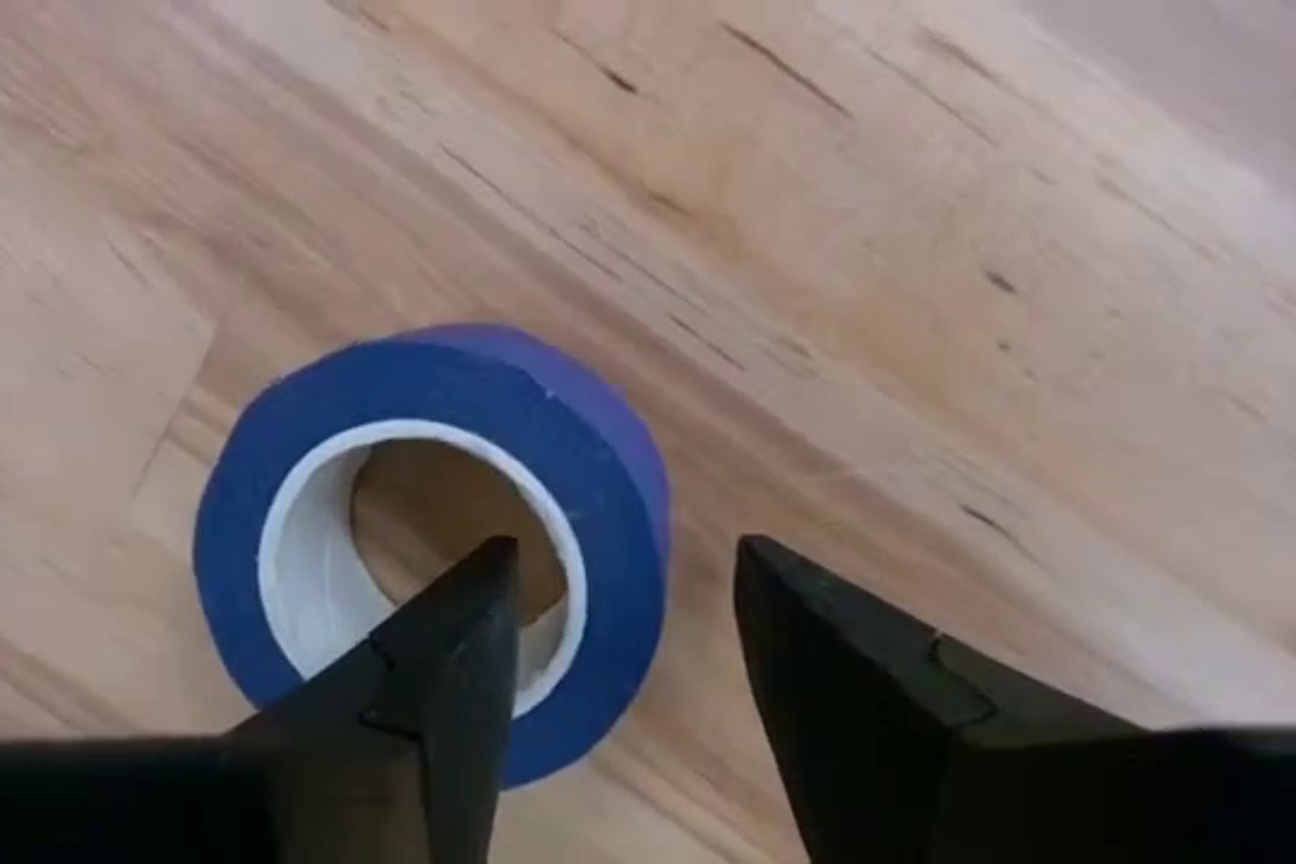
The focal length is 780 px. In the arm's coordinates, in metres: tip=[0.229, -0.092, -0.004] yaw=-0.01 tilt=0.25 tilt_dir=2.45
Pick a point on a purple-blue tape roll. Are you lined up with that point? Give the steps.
Purple-blue tape roll: at (430, 550)
Where the gripper would land: (638, 565)
Gap right in the image ≈ -0.034 m
Gap up in the image ≈ -0.002 m
Image right, in the arm's axes = (cos(yaw), sin(yaw)) = (cos(-0.01), sin(-0.01)) = (1.000, -0.010)
Image up, in the arm's axes = (-sin(yaw), cos(yaw)) = (0.010, 1.000)
Move = gap right × image right + gap up × image up = -0.034 × (1.000, -0.010) + (-0.002) × (0.010, 1.000) = (-0.034, -0.002) m
Goal = tip + move = (0.229, -0.092) + (-0.034, -0.002) = (0.195, -0.094) m
Distance to move = √((-0.034)² + (-0.002)²) = 0.034 m
Lined up (within 0.02 m)? 0.034 ≥ 0.02, so no
